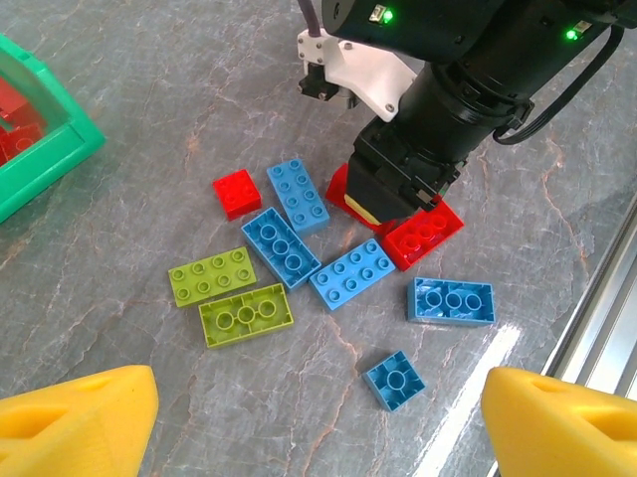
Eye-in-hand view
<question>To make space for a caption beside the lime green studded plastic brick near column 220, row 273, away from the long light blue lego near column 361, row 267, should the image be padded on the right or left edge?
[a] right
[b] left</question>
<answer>[b]</answer>
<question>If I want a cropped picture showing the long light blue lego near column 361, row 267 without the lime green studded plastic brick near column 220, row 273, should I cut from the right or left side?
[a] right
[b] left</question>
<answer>[b]</answer>
